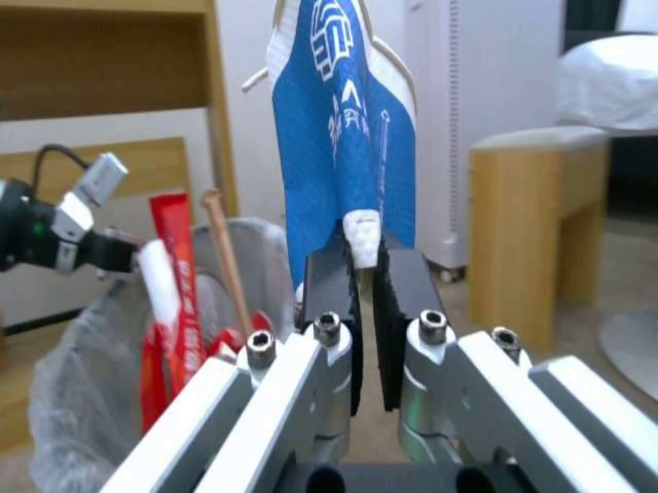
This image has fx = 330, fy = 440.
How much distance separates the camera from the cup @ (343, 136), in metres?
About 0.130 meters

Could you estimate how far point (266, 127) is from the camera, in metres?
About 1.512 meters

Depth check: is point (455, 219) in front of point (549, 244) from the camera's point of view? Answer yes or no.
No

